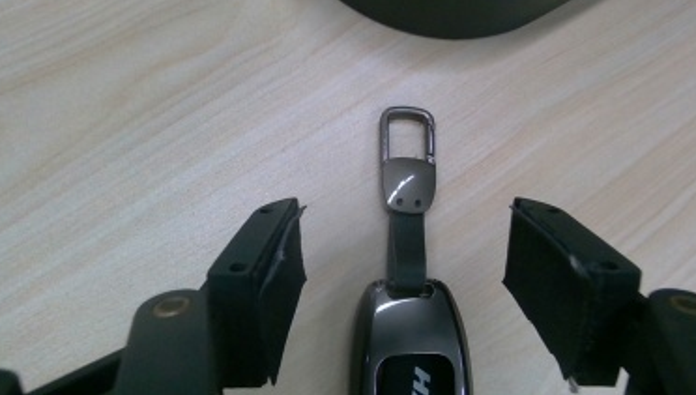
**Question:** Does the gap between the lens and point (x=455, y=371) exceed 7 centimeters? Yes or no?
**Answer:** yes

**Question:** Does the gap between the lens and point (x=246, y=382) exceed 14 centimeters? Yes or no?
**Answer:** no

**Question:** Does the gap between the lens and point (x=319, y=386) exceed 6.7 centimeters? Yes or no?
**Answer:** yes

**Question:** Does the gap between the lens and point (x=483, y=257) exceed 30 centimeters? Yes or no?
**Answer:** no

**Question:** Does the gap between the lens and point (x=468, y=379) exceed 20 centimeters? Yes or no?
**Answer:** no

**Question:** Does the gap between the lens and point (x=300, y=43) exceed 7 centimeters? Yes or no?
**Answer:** yes

